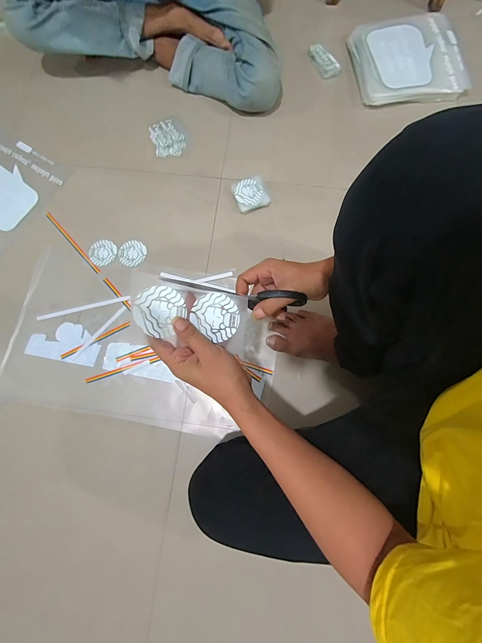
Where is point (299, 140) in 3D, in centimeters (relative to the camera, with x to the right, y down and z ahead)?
(15.4, -47.9, 73.0)

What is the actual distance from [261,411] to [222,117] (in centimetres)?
77.6

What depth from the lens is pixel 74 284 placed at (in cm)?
64.8

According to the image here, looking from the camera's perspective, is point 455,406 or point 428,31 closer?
point 455,406

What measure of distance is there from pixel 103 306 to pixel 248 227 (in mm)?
388

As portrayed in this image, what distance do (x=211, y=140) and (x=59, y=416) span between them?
0.789 meters

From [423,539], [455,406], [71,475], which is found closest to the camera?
[455,406]

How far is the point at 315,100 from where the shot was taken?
0.749m

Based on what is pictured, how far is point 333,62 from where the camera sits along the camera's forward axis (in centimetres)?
74.0

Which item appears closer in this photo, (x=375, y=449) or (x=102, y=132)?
(x=375, y=449)

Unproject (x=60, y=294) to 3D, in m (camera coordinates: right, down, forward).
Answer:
(-0.417, -0.062, 0.637)

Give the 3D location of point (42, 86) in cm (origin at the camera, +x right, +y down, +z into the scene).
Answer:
(-55.3, -65.4, 76.8)

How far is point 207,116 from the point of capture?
2.445 ft

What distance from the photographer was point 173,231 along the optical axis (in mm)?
678

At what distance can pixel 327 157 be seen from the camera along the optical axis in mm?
715

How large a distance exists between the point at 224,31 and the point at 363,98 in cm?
39.2

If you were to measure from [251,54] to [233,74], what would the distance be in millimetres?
59

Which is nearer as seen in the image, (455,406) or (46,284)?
(455,406)

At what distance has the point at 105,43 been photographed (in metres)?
0.701

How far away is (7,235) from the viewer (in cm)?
68.2

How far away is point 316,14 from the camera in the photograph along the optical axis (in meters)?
0.816

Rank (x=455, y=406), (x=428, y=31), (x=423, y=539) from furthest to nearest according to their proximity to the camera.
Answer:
1. (x=428, y=31)
2. (x=423, y=539)
3. (x=455, y=406)

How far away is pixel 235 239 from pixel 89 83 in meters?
0.642
